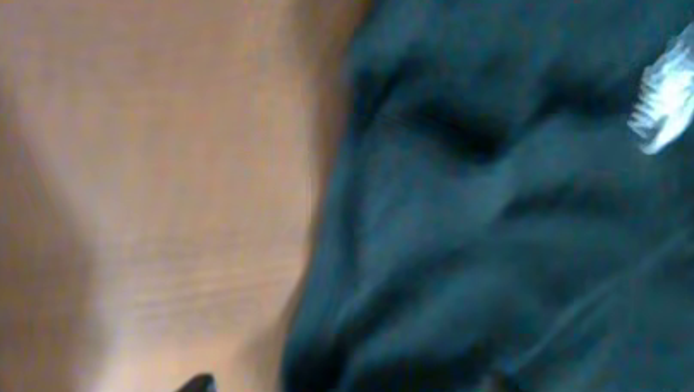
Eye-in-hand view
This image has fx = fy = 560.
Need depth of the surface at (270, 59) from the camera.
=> About 19.5 cm from the camera.
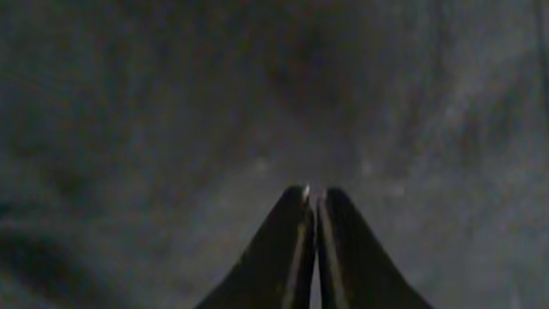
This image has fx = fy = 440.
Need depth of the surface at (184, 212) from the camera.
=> About 19.9 cm from the camera.
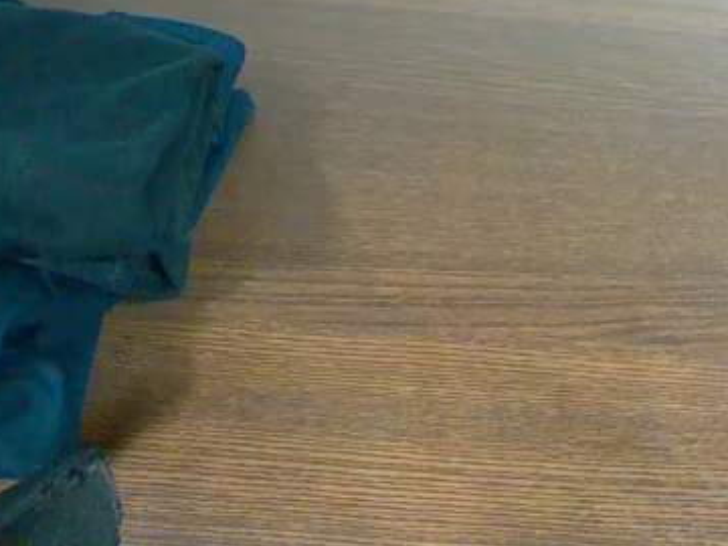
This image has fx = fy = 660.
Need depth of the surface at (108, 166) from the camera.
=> About 23.6 cm from the camera.
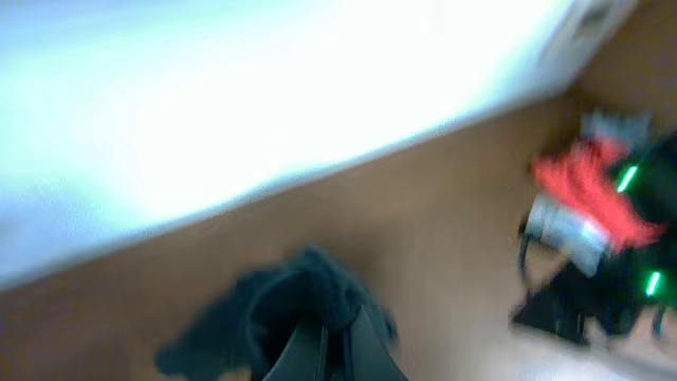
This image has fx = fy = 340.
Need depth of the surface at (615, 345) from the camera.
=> About 54.2 cm from the camera.
